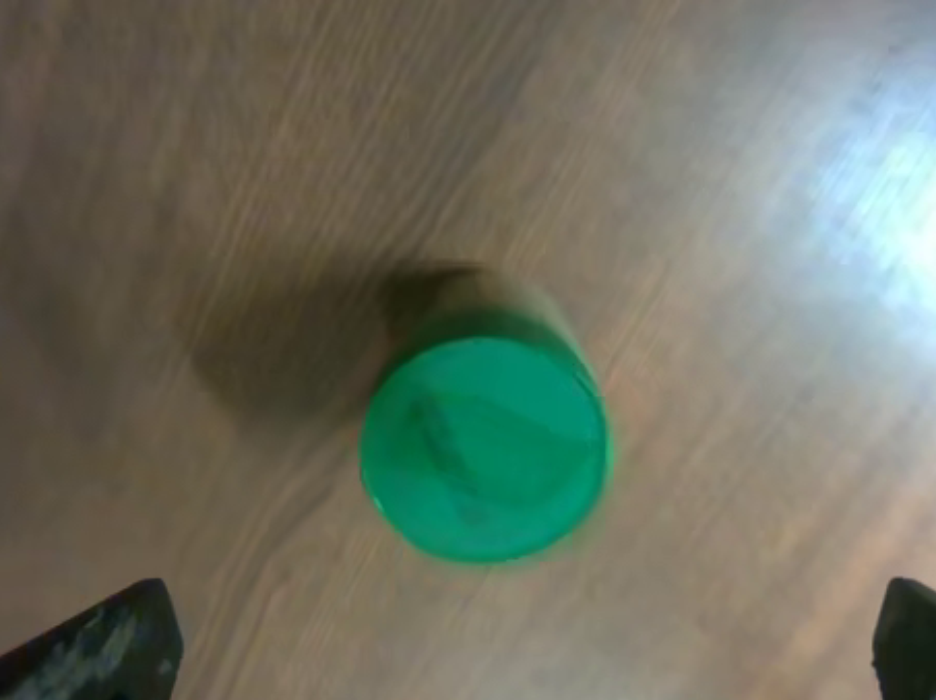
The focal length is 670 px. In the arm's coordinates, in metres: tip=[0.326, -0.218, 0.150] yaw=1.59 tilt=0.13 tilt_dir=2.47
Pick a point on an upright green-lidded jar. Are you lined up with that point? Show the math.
Upright green-lidded jar: pixel (482, 453)
Spot straight below the gripper: (507, 409)
Error right in the image: about -0.006 m
Error up in the image: about -0.012 m
Image right, in the arm's axes = (cos(yaw), sin(yaw)) = (cos(1.59), sin(1.59)) = (-0.019, 1.000)
Image up, in the arm's axes = (-sin(yaw), cos(yaw)) = (-1.000, -0.019)
Move = error right * image right + error up * image up = -0.006 * (-0.019, 1.000) + (-0.012) * (-1.000, -0.019) = (0.012, -0.006) m
Goal = tip + move = (0.326, -0.218) + (0.012, -0.006) = (0.338, -0.224) m
Distance to move = sqrt(0.012^2 + (-0.006)^2) = 0.013 m
Lined up (within 0.02 m)? 0.013 < 0.02, so yes
